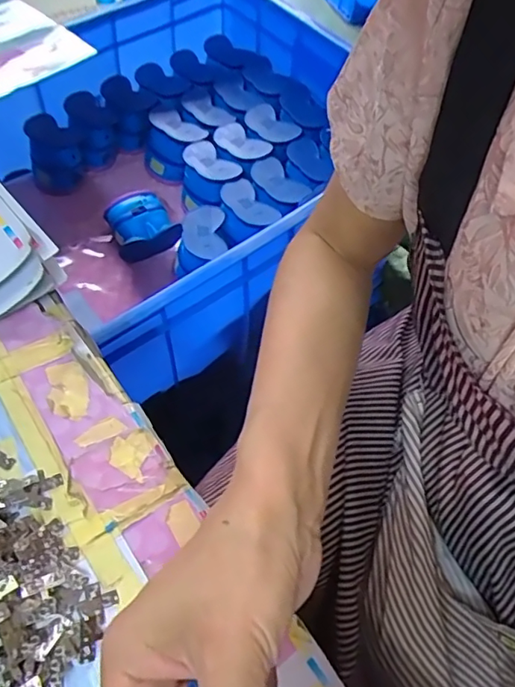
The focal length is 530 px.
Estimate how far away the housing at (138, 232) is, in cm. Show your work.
Endpoints: (118, 251), (181, 224)
Real size ≈ 9.7 cm
Apparent size = sqrt((181 - 118)^2 + (251 - 224)^2) = 69 px
Depth = focal length * real size / apparent size = 530 * 9.7 / 69 = 74.5 cm
